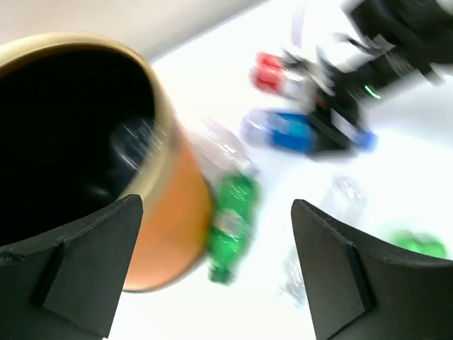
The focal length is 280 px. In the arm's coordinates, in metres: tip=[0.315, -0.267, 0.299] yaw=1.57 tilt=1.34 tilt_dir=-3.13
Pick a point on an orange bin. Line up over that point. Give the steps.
Orange bin: pixel (178, 227)
Going straight down, the gripper lands at: (233, 267)
Error right in the image ≈ -0.055 m
Error up in the image ≈ 0.028 m
Image right, in the arm's axes = (cos(yaw), sin(yaw)) = (cos(1.57), sin(1.57)) = (0.001, 1.000)
Image up, in the arm's axes = (-sin(yaw), cos(yaw)) = (-1.000, 0.001)
Move = error right × image right + error up × image up = -0.055 × (0.001, 1.000) + 0.028 × (-1.000, 0.001) = (-0.028, -0.055) m
Goal = tip + move = (0.315, -0.267) + (-0.028, -0.055) = (0.287, -0.322) m
Distance to move = √((-0.028)² + (-0.055)²) = 0.062 m
Lined up to begin with (within 0.02 m)? 0.062 ≥ 0.02, so no
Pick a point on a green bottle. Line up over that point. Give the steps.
Green bottle: pixel (230, 227)
Going straight down, the gripper lands at: (233, 267)
Error right in the image ≈ -0.003 m
Error up in the image ≈ 0.050 m
Image right, in the arm's axes = (cos(yaw), sin(yaw)) = (cos(1.57), sin(1.57)) = (0.001, 1.000)
Image up, in the arm's axes = (-sin(yaw), cos(yaw)) = (-1.000, 0.001)
Move = error right × image right + error up × image up = -0.003 × (0.001, 1.000) + 0.050 × (-1.000, 0.001) = (-0.050, -0.003) m
Goal = tip + move = (0.315, -0.267) + (-0.050, -0.003) = (0.265, -0.270) m
Distance to move = √((-0.050)² + (-0.003)²) = 0.050 m
Lined up to begin with (within 0.02 m)? 0.050 ≥ 0.02, so no
